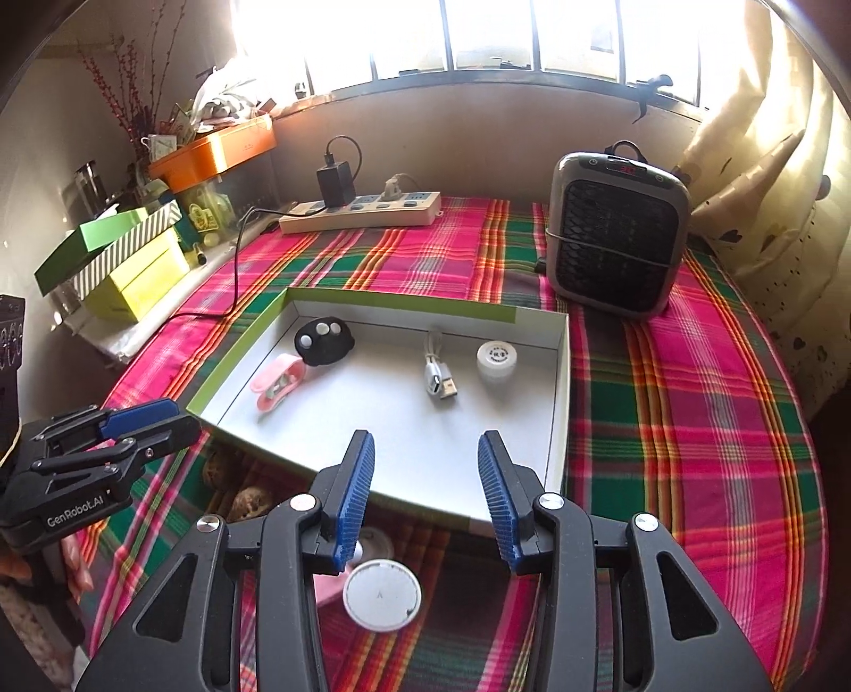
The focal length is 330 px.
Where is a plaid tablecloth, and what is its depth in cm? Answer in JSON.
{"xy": [691, 426], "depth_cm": 17.3}
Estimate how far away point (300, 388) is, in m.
0.24
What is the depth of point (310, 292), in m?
0.27
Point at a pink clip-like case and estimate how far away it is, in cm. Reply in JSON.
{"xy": [280, 381], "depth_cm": 22.7}
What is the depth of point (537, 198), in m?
0.47
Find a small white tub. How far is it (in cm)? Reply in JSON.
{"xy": [495, 359], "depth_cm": 21.0}
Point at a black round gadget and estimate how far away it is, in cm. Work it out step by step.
Location: (323, 340)
Edges: (298, 353), (349, 329)
Span in pixels = sqrt((349 - 298)**2 + (353 - 329)**2) = 56 px
Actual span ~ 4.4 cm
Distance from the camera = focal length * actual span / span in pixels = 330 * 4.4 / 56 = 25.9 cm
